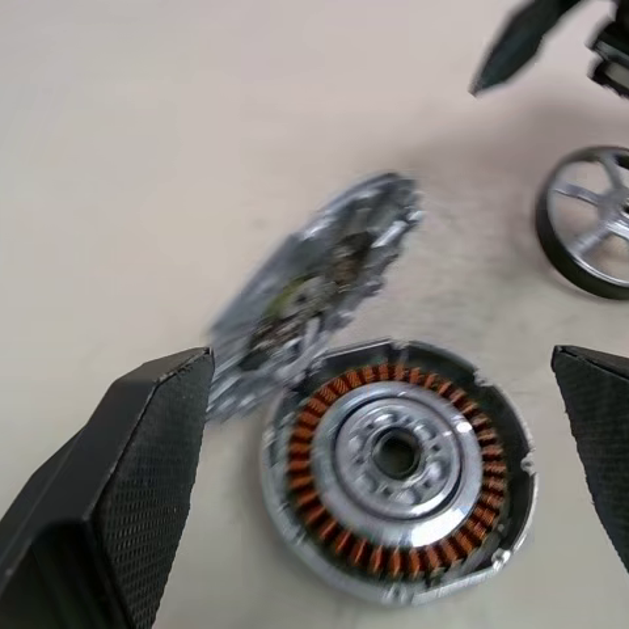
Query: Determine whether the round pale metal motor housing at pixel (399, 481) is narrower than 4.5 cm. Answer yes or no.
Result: No
